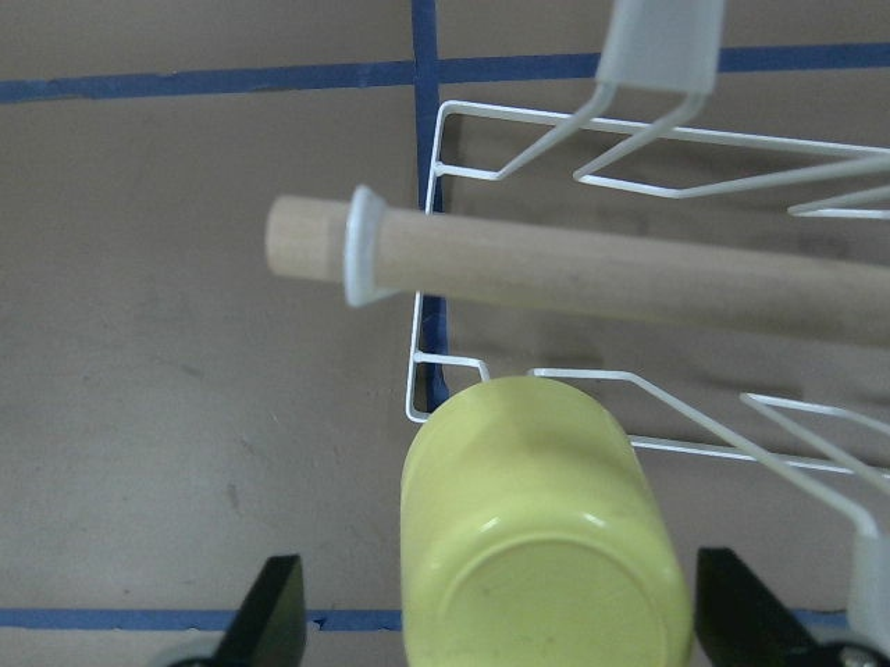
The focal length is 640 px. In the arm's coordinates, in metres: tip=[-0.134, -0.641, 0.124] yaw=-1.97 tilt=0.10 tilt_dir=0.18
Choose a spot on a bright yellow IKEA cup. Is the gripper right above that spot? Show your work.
Bright yellow IKEA cup: pixel (538, 562)
Spot straight below the gripper: (496, 571)
Gap right in the image ≈ 0.007 m
Gap up in the image ≈ 0.016 m
Image right, in the arm's axes = (cos(yaw), sin(yaw)) = (cos(-1.97), sin(-1.97)) = (-0.389, -0.921)
Image up, in the arm's axes = (-sin(yaw), cos(yaw)) = (0.921, -0.389)
Move = gap right · image right + gap up · image up = 0.007 · (-0.389, -0.921) + 0.016 · (0.921, -0.389) = (0.012, -0.013) m
Goal = tip + move = (-0.134, -0.641) + (0.012, -0.013) = (-0.122, -0.654) m
Distance to move = √(0.012² + (-0.013)²) = 0.018 m
Lined up (within 0.02 m)? 0.018 < 0.02, so yes
